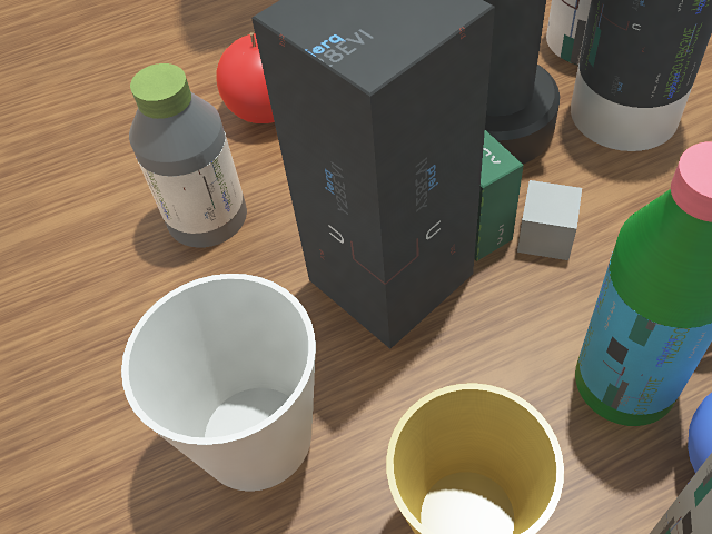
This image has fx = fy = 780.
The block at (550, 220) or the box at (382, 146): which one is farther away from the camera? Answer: block
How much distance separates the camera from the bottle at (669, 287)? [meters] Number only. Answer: 0.318
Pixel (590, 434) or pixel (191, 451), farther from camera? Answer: pixel (590, 434)
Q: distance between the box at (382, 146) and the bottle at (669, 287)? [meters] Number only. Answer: 0.132
